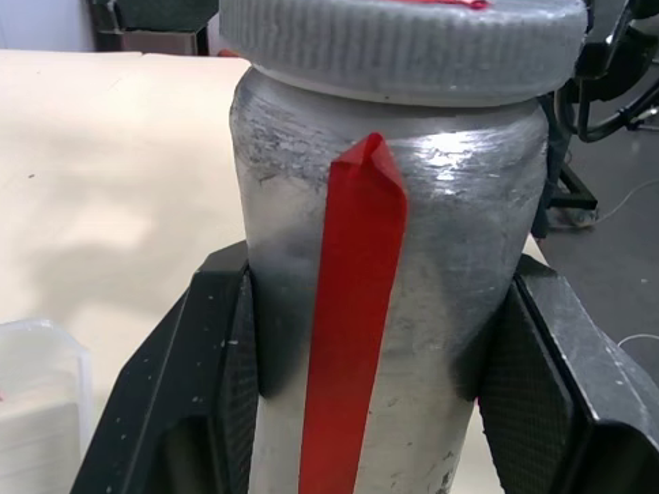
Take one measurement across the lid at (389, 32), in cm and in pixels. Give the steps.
Physical size ≈ 4.4 cm
Opposite edges: (220, 14), (577, 53)
Size in the image = sqrt((577 - 220)^2 + (53 - 14)^2) = 359 px
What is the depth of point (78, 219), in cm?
37.9
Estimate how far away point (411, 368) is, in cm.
7.4
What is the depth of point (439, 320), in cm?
7.1
